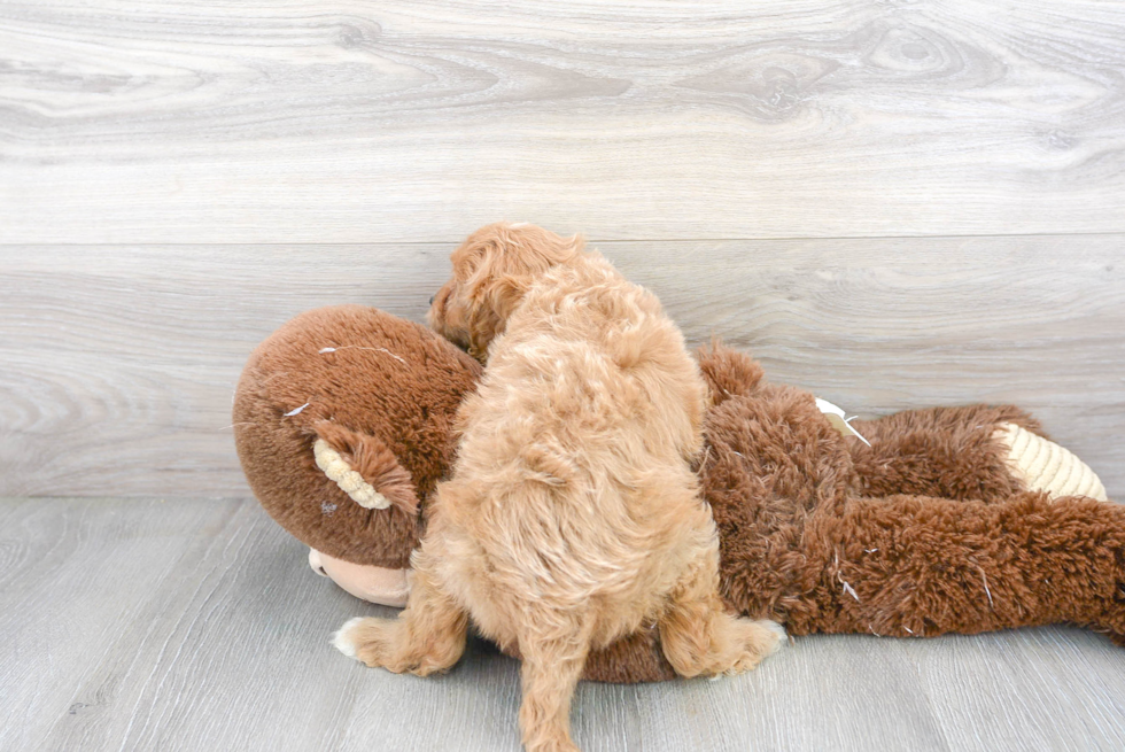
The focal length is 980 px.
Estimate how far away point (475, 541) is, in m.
0.62
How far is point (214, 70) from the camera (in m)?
0.80
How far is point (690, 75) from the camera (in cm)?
78.7
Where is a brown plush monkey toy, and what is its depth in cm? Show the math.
Location: (758, 478)
Endpoints: (234, 416), (1123, 553)
Size in the image = sqrt((1123 - 234)^2 + (553 - 416)^2) = 899 px
Physical size ≈ 66.0 cm
Distance from the camera = focal length * physical size / size in the image = 980 * 66.0 / 899 = 71.9 cm
